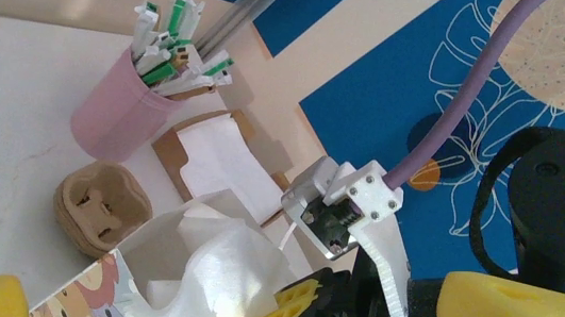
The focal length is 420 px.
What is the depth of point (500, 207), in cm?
63.5
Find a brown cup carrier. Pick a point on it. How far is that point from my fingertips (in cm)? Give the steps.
Where the fingertips would meet: at (232, 294), depth ≈ 9.4 cm
Brown cup carrier: at (102, 206), depth ≈ 52.5 cm
Forward = object depth − fingertip depth = 52.5 − 9.4 = 43.1 cm
Right of the fingertips ≈ -15.5 cm
Down from the fingertips ≈ 5.1 cm
Distance = √(forward² + right² + down²) = √(43.1² + (-15.5)² + 5.1²) = 46.1 cm
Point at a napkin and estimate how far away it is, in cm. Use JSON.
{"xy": [225, 278], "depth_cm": 23.5}
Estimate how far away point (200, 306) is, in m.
0.228
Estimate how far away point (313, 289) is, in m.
0.233
